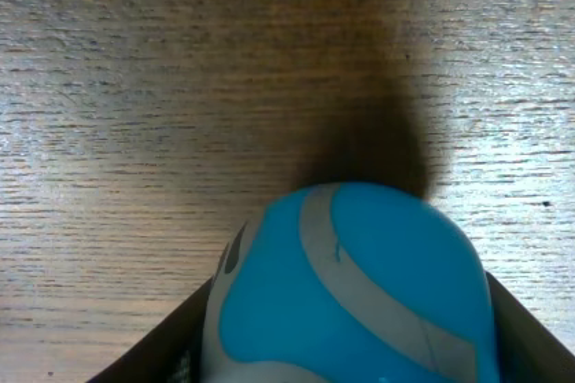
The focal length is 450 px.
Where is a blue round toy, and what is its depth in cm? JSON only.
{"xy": [350, 295], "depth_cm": 7.0}
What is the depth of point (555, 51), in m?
0.083
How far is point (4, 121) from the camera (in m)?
0.093
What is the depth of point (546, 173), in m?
0.102
